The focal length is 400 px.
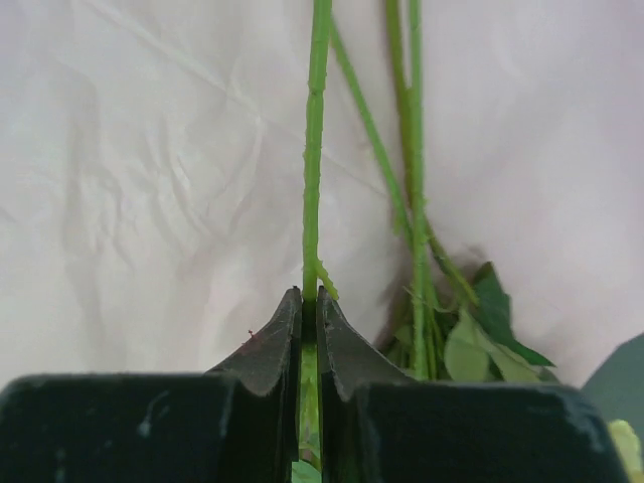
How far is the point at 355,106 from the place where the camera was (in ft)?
0.636

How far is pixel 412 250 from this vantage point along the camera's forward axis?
22.5cm

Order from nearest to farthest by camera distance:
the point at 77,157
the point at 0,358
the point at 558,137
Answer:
1. the point at 77,157
2. the point at 0,358
3. the point at 558,137

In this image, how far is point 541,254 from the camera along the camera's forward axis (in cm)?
25.5

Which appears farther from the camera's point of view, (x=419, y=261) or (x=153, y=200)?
(x=419, y=261)

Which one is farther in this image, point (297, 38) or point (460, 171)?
point (460, 171)

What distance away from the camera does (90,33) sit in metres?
0.158

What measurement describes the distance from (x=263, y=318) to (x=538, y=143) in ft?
0.617

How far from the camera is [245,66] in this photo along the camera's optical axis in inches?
6.96

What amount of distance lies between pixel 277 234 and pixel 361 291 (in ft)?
0.200

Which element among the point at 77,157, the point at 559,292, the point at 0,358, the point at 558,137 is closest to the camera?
the point at 77,157

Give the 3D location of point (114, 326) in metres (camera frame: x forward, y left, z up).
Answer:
(0.202, 0.107, -0.042)

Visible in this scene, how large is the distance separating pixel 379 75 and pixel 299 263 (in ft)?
0.339

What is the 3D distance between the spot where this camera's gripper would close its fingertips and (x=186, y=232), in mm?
82

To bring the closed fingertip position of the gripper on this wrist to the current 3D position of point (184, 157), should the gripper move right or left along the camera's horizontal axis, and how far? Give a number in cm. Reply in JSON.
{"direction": "left", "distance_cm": 6.0}

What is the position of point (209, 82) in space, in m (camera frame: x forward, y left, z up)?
(0.175, 0.050, 0.073)

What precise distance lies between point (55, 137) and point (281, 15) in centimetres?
11.1

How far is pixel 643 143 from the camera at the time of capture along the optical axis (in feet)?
0.811

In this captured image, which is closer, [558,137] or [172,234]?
[172,234]

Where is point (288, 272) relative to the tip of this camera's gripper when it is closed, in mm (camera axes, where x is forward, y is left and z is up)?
(66, 15, 5)

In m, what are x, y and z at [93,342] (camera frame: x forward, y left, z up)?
(0.202, 0.118, -0.050)

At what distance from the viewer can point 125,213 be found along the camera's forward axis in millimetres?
184

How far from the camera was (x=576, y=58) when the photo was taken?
0.216m

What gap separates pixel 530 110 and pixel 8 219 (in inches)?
10.55

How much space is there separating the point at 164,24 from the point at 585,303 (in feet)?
1.016

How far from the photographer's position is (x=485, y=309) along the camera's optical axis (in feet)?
0.715

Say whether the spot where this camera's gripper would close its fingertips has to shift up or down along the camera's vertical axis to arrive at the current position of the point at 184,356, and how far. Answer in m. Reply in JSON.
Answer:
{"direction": "down", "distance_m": 0.042}
